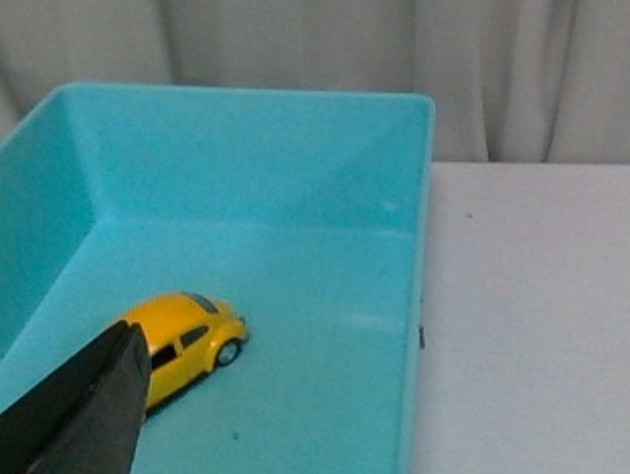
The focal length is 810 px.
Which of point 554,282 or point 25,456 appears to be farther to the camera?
point 554,282

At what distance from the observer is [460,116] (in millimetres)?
563

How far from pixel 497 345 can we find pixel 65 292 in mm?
261

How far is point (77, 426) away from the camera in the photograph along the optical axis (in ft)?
0.280

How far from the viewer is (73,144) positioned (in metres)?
0.523

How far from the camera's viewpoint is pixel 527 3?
0.506m

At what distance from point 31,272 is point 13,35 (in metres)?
0.186

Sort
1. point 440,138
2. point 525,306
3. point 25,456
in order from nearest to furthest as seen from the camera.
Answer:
1. point 25,456
2. point 525,306
3. point 440,138

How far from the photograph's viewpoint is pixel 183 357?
0.409 meters

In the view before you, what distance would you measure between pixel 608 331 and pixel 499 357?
69 mm

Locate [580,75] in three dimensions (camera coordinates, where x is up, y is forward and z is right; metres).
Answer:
(0.111, 0.538, 0.184)

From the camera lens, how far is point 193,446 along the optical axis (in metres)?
0.410

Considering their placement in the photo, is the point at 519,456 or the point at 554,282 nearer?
the point at 519,456

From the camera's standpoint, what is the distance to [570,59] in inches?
21.05

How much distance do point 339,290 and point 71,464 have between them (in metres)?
0.413

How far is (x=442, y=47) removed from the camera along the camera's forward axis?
0.527m

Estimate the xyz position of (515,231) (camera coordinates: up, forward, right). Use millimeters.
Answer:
(4, 538, 136)

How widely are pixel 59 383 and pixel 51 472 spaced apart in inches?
0.40

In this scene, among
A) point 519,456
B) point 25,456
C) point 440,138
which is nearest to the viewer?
point 25,456

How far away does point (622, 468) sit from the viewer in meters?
0.390

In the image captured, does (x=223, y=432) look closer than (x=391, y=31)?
Yes

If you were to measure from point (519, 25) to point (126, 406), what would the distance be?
476 millimetres

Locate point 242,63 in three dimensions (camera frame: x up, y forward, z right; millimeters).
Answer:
(119, 552, -49)
